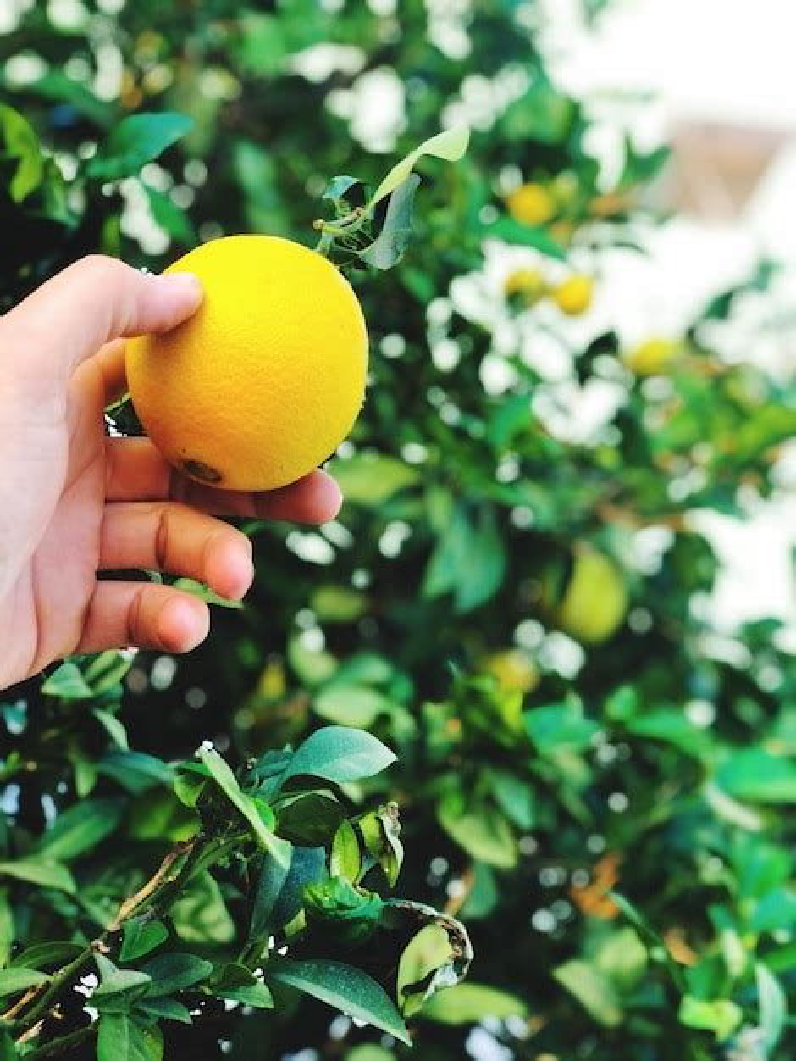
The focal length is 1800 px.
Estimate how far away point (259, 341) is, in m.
0.631
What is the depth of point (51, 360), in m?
0.612
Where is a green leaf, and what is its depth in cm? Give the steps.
Location: (342, 992)
Opposite edges: (275, 960), (405, 1026)
Span in the image = √((405 − 275)² + (1026 − 960)²) = 146 px
Real span ≈ 4.8 cm
Depth = focal length × real span / span in the image = 1800 × 4.8 / 146 = 59.2 cm
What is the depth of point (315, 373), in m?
0.633
